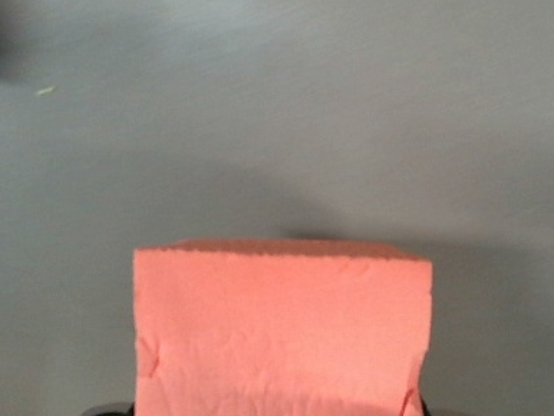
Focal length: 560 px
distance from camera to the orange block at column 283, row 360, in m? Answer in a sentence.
The camera is separated from the orange block at column 283, row 360 by 0.111 m.
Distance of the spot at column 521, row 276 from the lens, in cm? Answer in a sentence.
The distance between the lens and the spot at column 521, row 276 is 19.3 cm.
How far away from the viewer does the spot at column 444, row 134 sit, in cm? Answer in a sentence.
From the lens, the spot at column 444, row 134 is about 19.1 cm away.
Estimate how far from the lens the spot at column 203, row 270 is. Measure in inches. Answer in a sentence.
Measured from the camera, the spot at column 203, row 270 is 4.4 in away.
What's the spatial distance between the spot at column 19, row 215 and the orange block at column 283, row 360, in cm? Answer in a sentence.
From the spot at column 19, row 215 to the orange block at column 283, row 360 it is 17.9 cm.
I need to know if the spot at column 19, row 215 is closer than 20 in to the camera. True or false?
True
